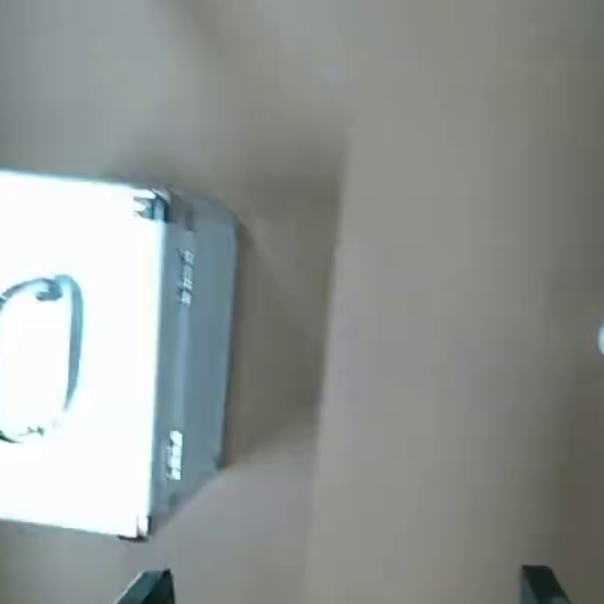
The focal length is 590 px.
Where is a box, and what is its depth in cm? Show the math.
Location: (87, 289)
Opposite edges: (66, 526), (90, 180)
Apparent size = √((90 - 66)² + (526 - 180)²) = 347 px
Actual size ≈ 23.8 cm
Depth = focal length · actual size / apparent size = 590 · 23.8 / 347 = 40.5 cm
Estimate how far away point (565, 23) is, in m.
0.489
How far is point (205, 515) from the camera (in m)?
0.574
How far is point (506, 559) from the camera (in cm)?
56.0
